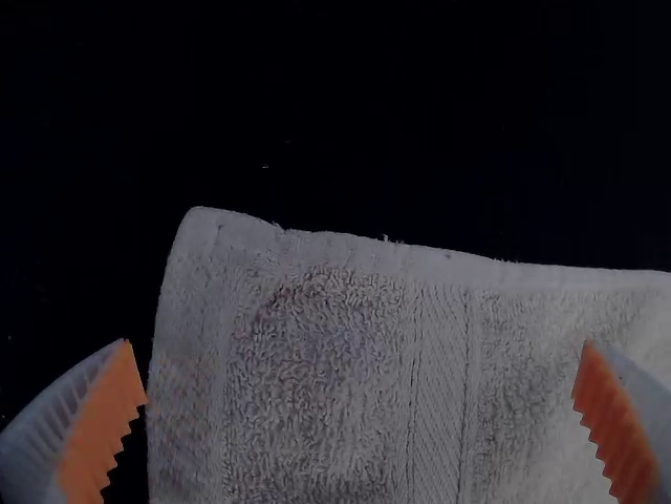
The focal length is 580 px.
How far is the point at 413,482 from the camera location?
0.470 feet

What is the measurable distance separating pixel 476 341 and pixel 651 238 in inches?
4.25

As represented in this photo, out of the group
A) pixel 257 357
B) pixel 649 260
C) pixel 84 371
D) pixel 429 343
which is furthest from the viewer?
pixel 649 260

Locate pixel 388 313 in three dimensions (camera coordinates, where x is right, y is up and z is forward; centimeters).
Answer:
(0.6, -1.3, 14.4)

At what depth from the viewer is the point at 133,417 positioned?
0.366 ft

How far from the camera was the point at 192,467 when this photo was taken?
4.59 inches

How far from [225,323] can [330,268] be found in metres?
0.029

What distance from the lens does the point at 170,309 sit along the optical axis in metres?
0.119

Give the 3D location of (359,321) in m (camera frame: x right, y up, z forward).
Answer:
(-0.002, -0.014, 0.140)

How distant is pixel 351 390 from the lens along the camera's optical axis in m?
0.138

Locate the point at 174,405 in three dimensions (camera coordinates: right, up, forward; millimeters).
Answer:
(-42, -31, 117)

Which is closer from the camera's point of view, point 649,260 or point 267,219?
point 267,219

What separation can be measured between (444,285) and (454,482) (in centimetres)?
5.6

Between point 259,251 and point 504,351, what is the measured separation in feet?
0.256

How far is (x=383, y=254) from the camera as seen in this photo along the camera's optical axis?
145 mm

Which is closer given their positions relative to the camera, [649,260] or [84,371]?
[84,371]

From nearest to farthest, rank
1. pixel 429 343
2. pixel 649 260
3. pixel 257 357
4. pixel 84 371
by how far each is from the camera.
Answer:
pixel 84 371 → pixel 257 357 → pixel 429 343 → pixel 649 260

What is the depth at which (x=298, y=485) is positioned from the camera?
5.05 inches

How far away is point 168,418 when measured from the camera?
11.6 centimetres

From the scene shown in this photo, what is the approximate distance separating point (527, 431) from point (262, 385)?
8.5 centimetres

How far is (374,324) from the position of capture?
142 millimetres

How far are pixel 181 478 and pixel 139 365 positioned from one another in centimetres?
2.7

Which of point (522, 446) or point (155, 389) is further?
point (522, 446)
